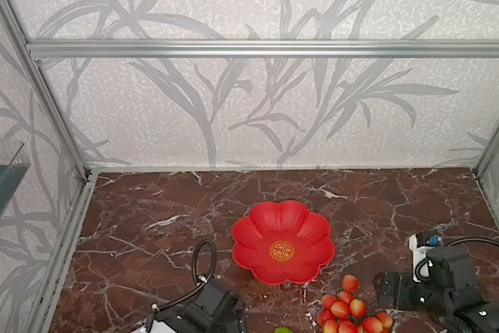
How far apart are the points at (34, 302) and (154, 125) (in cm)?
54.1
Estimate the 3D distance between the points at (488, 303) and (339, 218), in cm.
54.2
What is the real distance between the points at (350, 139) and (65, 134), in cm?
79.1
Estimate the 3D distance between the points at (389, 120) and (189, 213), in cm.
60.8
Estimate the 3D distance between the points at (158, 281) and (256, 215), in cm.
29.4
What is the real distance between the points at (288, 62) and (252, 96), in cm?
12.9
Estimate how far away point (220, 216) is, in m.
1.131
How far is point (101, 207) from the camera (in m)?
1.150
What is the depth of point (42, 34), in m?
0.954
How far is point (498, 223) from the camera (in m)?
1.172
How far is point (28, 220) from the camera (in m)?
1.018
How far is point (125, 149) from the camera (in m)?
1.216
